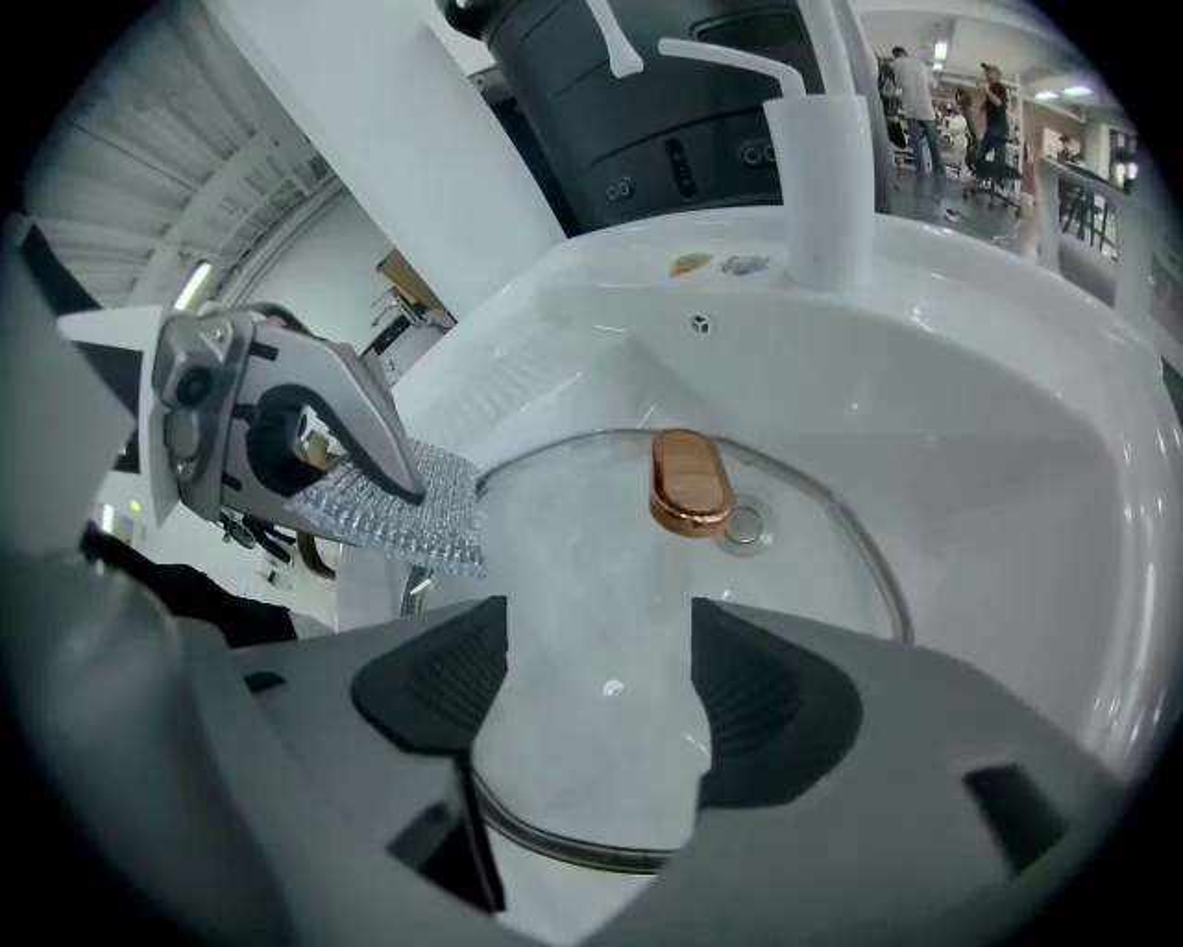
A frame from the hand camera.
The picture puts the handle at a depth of 12.1 cm.
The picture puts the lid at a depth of 26.3 cm.
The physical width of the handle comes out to 3.7 cm.
